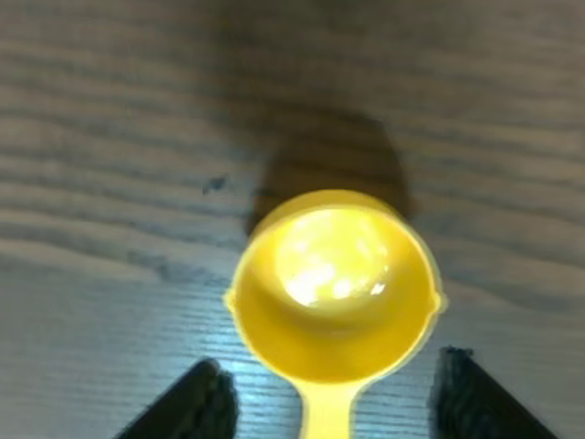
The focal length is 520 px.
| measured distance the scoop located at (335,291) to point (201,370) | 10.9 cm |
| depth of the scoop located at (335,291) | 19.2 cm |
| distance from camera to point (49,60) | 18.2 cm |
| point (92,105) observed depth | 18.5 cm |
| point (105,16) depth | 17.9 cm |
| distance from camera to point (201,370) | 8.7 cm |
